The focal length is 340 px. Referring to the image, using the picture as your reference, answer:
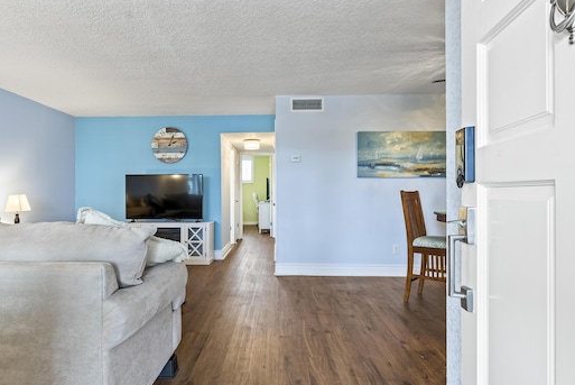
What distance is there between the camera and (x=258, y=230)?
9.19 meters

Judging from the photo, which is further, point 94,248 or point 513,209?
point 94,248

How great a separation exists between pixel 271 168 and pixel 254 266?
424 cm

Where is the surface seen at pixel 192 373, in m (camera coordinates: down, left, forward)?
(1.06, 0.56, 1.95)

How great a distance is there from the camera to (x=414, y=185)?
4391 mm

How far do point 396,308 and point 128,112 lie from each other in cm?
445

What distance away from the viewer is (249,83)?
12.3 feet

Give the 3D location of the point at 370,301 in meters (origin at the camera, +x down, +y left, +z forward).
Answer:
(1.06, -0.80, 3.36)

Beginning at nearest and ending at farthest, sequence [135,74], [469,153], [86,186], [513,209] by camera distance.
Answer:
[513,209] → [469,153] → [135,74] → [86,186]

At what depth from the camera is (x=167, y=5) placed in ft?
7.08

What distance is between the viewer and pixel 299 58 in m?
3.11

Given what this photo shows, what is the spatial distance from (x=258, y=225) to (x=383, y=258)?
561 centimetres

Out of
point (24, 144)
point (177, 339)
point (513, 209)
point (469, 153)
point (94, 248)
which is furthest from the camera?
point (24, 144)

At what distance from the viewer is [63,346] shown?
1.20 metres

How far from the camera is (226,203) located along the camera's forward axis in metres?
5.85

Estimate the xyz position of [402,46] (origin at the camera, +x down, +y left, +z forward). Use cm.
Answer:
(-124, -98, 296)

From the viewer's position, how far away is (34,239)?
1.33m

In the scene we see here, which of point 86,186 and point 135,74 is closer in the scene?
point 135,74

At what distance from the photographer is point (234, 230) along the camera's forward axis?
22.7ft

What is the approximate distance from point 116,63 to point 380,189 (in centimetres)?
330

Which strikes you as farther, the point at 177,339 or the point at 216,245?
the point at 216,245

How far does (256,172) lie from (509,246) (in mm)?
9554

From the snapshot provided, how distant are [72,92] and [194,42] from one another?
86.3 inches
